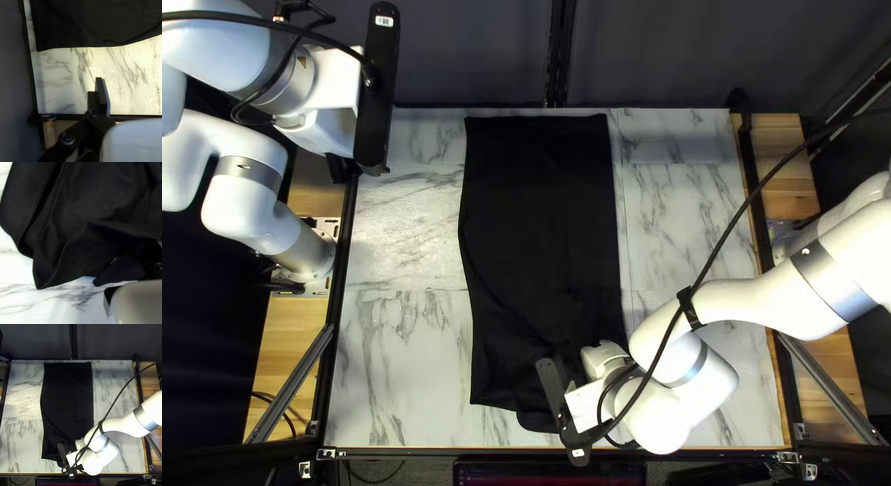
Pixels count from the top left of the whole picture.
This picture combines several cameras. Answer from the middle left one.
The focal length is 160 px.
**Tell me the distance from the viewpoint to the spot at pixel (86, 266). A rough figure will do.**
20 centimetres

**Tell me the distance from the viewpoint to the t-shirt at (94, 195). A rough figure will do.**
18 centimetres

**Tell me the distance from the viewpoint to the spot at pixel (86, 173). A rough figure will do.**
18 centimetres

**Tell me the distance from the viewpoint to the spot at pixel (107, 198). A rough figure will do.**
19 centimetres

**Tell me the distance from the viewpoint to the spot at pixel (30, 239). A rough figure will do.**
17 centimetres

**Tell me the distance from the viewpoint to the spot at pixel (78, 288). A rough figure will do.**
25 centimetres

